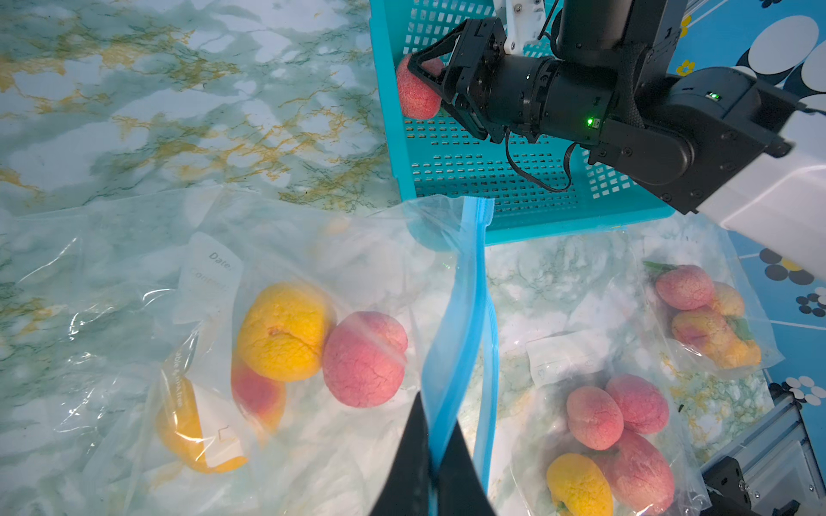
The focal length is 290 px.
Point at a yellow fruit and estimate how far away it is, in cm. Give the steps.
Location: (291, 316)
Endpoints: (244, 318), (324, 343)
Apparent size = √((324 − 244)² + (343 − 318)²) = 84 px
Actual size ≈ 6.3 cm
Distance from the camera = focal length × actual size ÷ apparent size = 290 × 6.3 ÷ 84 = 21.8 cm
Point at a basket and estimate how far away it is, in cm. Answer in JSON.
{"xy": [443, 162], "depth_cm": 37.6}
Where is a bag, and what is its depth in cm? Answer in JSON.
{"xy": [715, 325], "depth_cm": 41.1}
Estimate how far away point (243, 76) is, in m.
0.314
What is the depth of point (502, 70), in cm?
24.5
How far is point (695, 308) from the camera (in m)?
0.428
